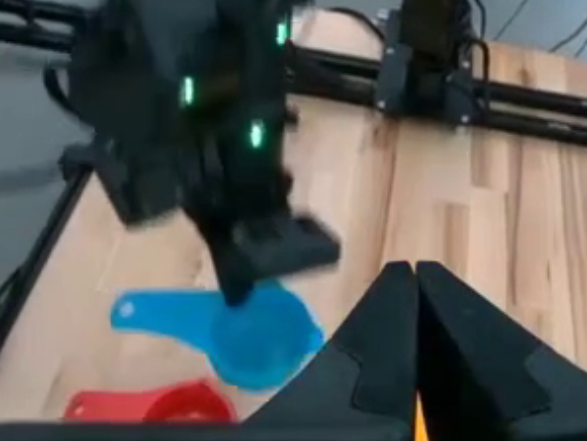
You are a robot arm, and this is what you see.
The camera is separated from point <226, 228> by 0.38 meters.
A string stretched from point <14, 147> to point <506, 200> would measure 1.51 meters.
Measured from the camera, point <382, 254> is 0.70 meters away.
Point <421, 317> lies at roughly 0.09 meters from the camera.
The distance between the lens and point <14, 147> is 1.85 meters.
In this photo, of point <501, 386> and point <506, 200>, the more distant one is point <506, 200>.
